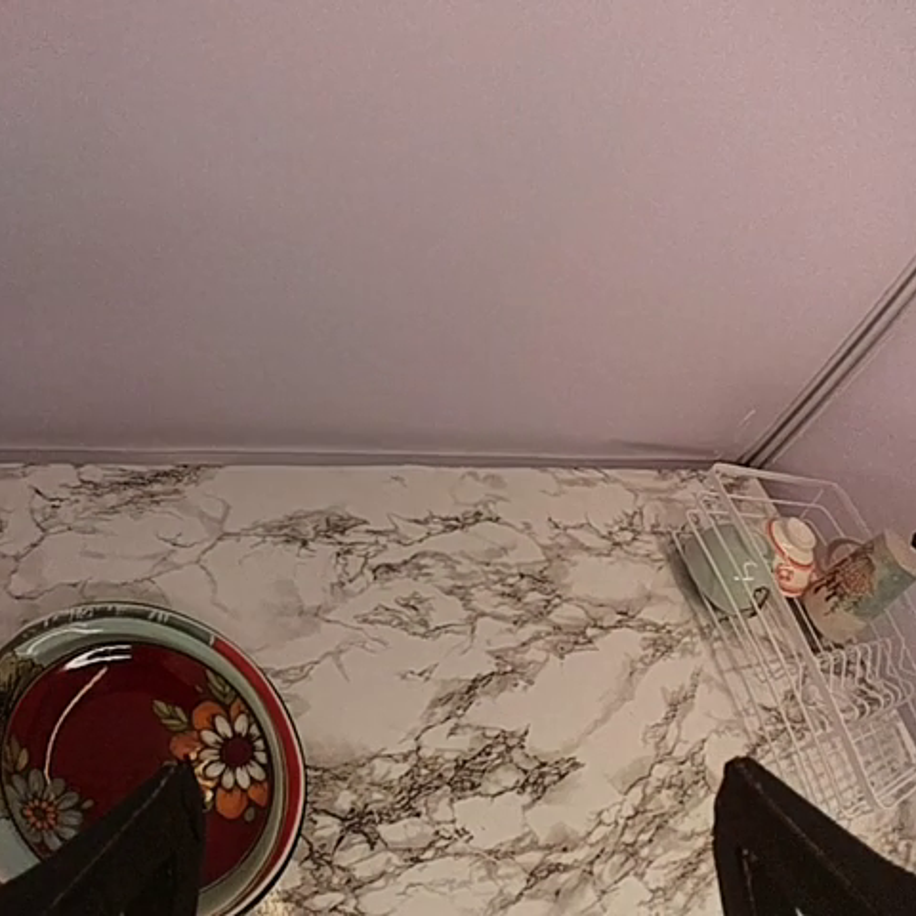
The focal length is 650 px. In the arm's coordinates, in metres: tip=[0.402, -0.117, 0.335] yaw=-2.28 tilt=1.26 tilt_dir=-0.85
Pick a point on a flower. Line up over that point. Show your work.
Flower: pixel (46, 806)
Where the gripper would land: below the picture
Offset right in the picture ≈ -0.118 m
Offset up in the picture ≈ 0.037 m
Picture right, in the arm's axes = (cos(yaw), sin(yaw)) = (cos(-2.28), sin(-2.28)) = (-0.651, -0.759)
Picture up, in the arm's axes = (-sin(yaw), cos(yaw)) = (0.759, -0.651)
Move = offset right × picture right + offset up × picture up = -0.118 × (-0.651, -0.759) + 0.037 × (0.759, -0.651) = (0.105, 0.065) m
Target = tip + move = (0.402, -0.117) + (0.105, 0.065) = (0.507, -0.052) m
Length of the move = √(0.105² + 0.065²) = 0.123 m
Lined up before the move (within 0.02 m)? 0.123 ≥ 0.02, so no
